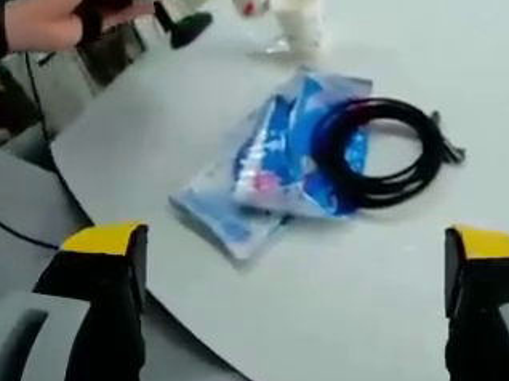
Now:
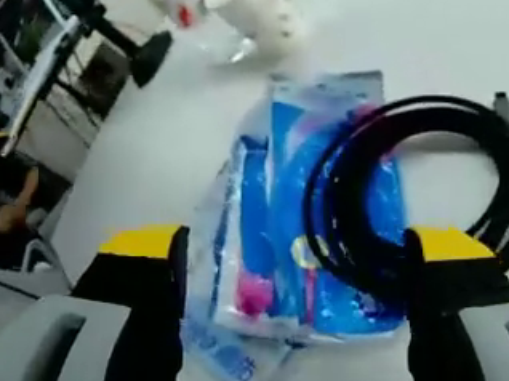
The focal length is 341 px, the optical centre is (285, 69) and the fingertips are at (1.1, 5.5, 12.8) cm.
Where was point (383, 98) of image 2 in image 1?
[369, 95]
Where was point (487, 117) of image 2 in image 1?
[424, 120]
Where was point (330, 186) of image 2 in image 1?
[326, 135]
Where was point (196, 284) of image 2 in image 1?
[214, 181]
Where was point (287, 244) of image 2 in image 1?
[297, 157]
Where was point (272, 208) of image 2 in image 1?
[291, 136]
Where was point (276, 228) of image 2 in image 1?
[291, 147]
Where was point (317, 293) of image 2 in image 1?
[309, 185]
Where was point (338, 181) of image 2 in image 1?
[332, 131]
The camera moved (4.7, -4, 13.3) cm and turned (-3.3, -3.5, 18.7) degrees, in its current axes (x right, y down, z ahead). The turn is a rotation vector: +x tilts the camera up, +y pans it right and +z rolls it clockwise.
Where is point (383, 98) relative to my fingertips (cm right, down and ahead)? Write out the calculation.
Match in image 1: (369, 95)
Lens distortion: small
Corrected for the turn = (369, 95) rotated by (3.3, 3.5, -18.7) degrees = (392, 44)
Shift in y = 44 - 98 = -54 px
Pixels from centre = 44 - 69 = -25 px
Depth = (focal length * move down - pixels from centre * move ahead) / shift = (341 * (-4) - (-25) * 13.3) / (-54) = (-1364 - (-332.5)) / (-54) = -1031.5 / (-54) = 19.1 cm
Right of the camera = (x - centre x) * depth / focal length = (383 - 285) * 19.1 / 341 = 5.5 cm
Down from the camera = (y - centre y) * depth / focal length = (98 - 69) * 19.1 / 341 = 1.6 cm
From the fingertips = (right, down, depth) - fingertips = (5.5, 1.6, 19.1) - (1.1, 5.5, 12.8) = (4.4, -3.9, 6.3) cm
Between the fingers? no
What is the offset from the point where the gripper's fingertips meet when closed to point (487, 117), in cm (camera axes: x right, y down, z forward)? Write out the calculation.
Match in image 1: (424, 120)
Lens distortion: too large to triangulate
Depth by eye: about 14.3 cm
Right of the camera: about 9.7 cm
Down from the camera: about 2.4 cm
From the fingertips = (right, down, depth) - fingertips = (9.7, 2.4, 14.3) - (1.1, 5.5, 12.8) = (8.6, -3.1, 1.5) cm
Between the fingers? no
